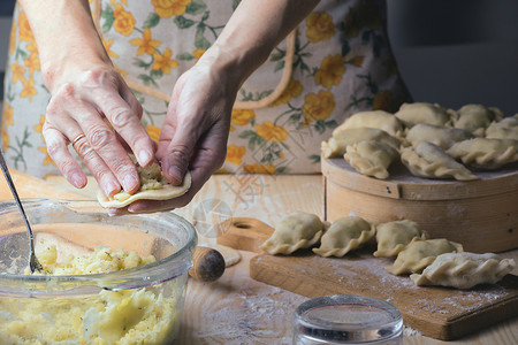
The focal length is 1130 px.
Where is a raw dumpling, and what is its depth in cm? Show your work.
Pixel: (147, 189)
Edges: (98, 200), (190, 177)
Size in the image = √((190 - 98)² + (200 - 177)²) = 95 px
Real size ≈ 8.5 cm
Distance from the camera = focal length · real size / size in the image = 1130 · 8.5 / 95 = 101.1 cm
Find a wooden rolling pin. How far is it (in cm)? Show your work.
Pixel: (207, 265)
Edges: (204, 282), (210, 248)
Size in the image = √((210 - 204)² + (282 - 248)²) = 35 px
Real size ≈ 3.2 cm
Distance from the camera = focal length · real size / size in the image = 1130 · 3.2 / 35 = 103.3 cm
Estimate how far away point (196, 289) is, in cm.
109.4
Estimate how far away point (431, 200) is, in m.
1.15
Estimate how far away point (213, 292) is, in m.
1.08
